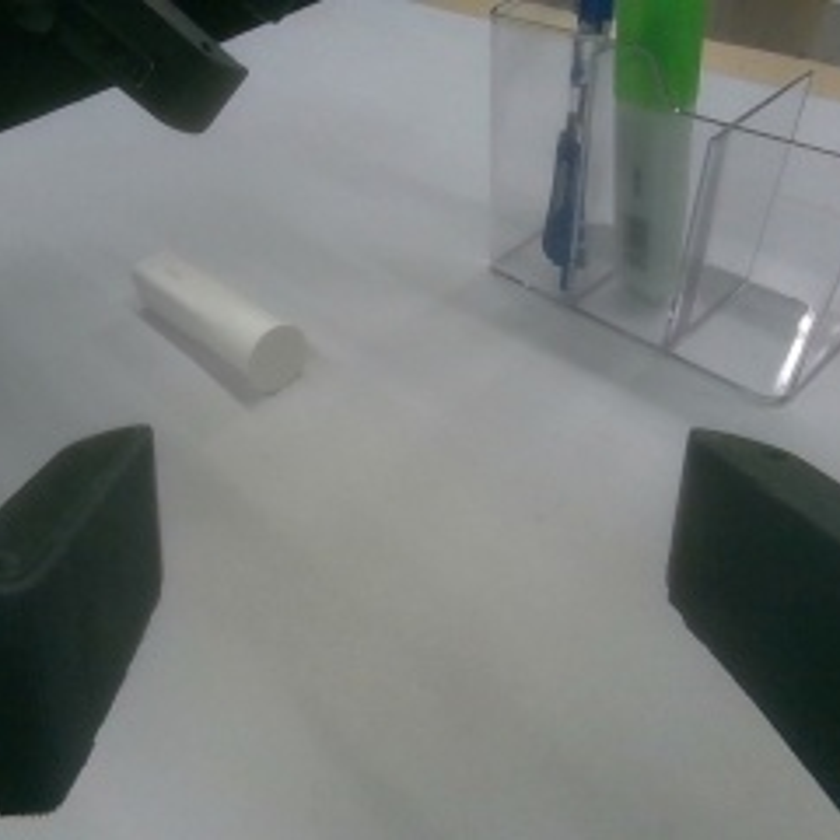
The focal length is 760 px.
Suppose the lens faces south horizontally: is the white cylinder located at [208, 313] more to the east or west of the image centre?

east

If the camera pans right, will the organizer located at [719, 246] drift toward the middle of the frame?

yes

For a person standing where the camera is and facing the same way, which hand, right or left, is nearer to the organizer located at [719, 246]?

right

